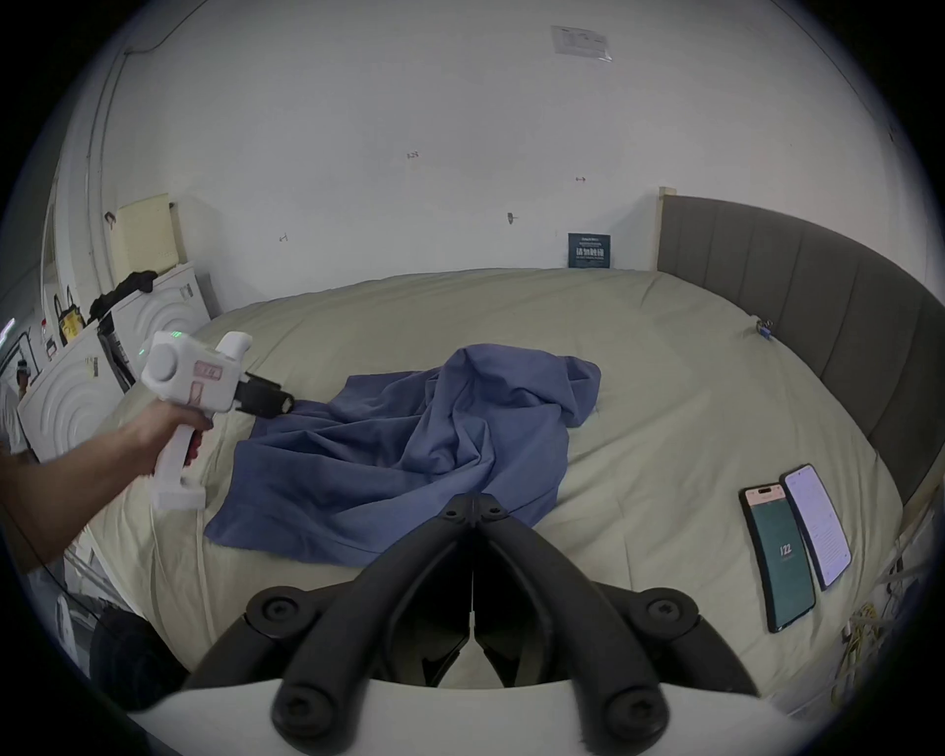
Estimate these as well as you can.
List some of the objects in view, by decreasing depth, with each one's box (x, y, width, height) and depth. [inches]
dark blue box: [568, 233, 43, 35], 37.8 in
blue cloth: [205, 344, 395, 222], 9.4 in

